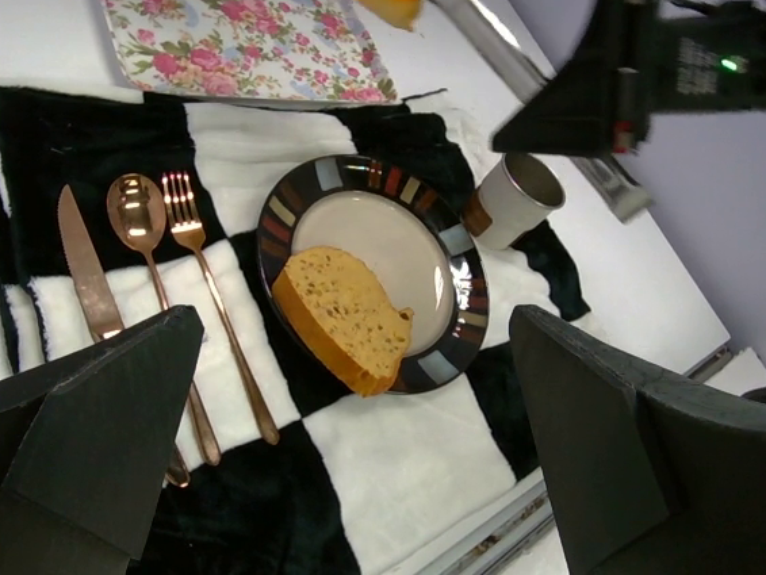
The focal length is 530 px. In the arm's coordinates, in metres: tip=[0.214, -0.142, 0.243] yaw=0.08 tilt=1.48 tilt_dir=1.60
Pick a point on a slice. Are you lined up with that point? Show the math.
Slice: at (329, 294)
Spot straight below the gripper: (187, 467)
Gap right in the image ≈ 0.073 m
Gap up in the image ≈ 0.122 m
Image right, in the arm's axes = (cos(yaw), sin(yaw)) = (cos(0.08), sin(0.08)) = (0.997, 0.080)
Image up, in the arm's axes = (-sin(yaw), cos(yaw)) = (-0.080, 0.997)
Move = gap right × image right + gap up × image up = 0.073 × (0.997, 0.080) + 0.122 × (-0.080, 0.997) = (0.063, 0.127) m
Goal = tip + move = (0.214, -0.142) + (0.063, 0.127) = (0.277, -0.015) m
Distance to move = √(0.063² + 0.127²) = 0.142 m
Lined up (within 0.02 m)? 0.142 ≥ 0.02, so no
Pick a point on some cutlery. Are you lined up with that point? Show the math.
Cutlery: at (187, 229)
Spot straight below the gripper: (187, 467)
Gap right in the image ≈ -0.031 m
Gap up in the image ≈ 0.167 m
Image right, in the arm's axes = (cos(yaw), sin(yaw)) = (cos(0.08), sin(0.08)) = (0.997, 0.080)
Image up, in the arm's axes = (-sin(yaw), cos(yaw)) = (-0.080, 0.997)
Move = gap right × image right + gap up × image up = -0.031 × (0.997, 0.080) + 0.167 × (-0.080, 0.997) = (-0.044, 0.164) m
Goal = tip + move = (0.214, -0.142) + (-0.044, 0.164) = (0.170, 0.022) m
Distance to move = √((-0.044)² + 0.164²) = 0.170 m
Lined up (within 0.02 m)? 0.170 ≥ 0.02, so no
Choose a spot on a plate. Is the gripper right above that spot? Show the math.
Plate: at (356, 203)
Spot straight below the gripper: (187, 467)
Gap right in the image ≈ 0.106 m
Gap up in the image ≈ 0.237 m
Image right, in the arm's axes = (cos(yaw), sin(yaw)) = (cos(0.08), sin(0.08)) = (0.997, 0.080)
Image up, in the arm's axes = (-sin(yaw), cos(yaw)) = (-0.080, 0.997)
Move = gap right × image right + gap up × image up = 0.106 × (0.997, 0.080) + 0.237 × (-0.080, 0.997) = (0.087, 0.245) m
Goal = tip + move = (0.214, -0.142) + (0.087, 0.245) = (0.301, 0.103) m
Distance to move = √(0.087² + 0.245²) = 0.260 m
Lined up (within 0.02 m)? 0.260 ≥ 0.02, so no
